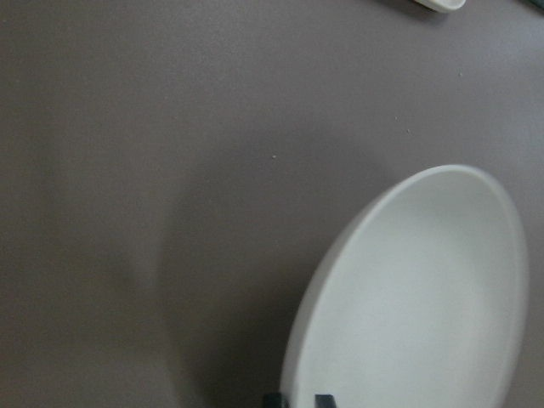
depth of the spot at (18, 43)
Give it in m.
0.171 m

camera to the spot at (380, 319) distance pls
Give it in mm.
233 mm

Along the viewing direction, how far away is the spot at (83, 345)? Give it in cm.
17.3 cm

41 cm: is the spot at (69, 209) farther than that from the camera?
no

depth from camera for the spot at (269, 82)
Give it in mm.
235 mm

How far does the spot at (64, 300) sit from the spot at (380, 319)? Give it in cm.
16.8 cm

